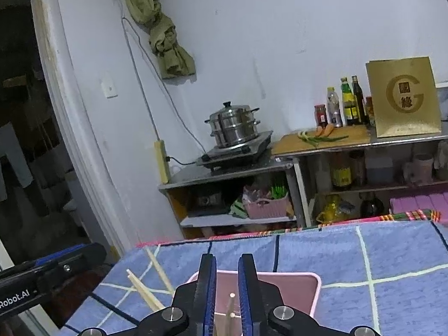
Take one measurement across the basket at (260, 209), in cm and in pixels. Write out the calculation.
True size: about 20.4 cm
Opposite edges: (247, 213), (288, 205)
Apparent size = sqrt((288 - 247)^2 + (213 - 205)^2) = 42 px
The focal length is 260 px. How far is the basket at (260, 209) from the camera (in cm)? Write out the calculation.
Distance = focal length * true size / apparent size = 260 * 20.4 / 42 = 126.3 cm
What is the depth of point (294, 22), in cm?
119.7
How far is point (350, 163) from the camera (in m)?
1.294
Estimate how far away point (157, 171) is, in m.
1.411
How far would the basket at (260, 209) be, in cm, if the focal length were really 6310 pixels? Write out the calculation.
Distance = focal length * true size / apparent size = 6310 * 20.4 / 42 = 3064.9 cm
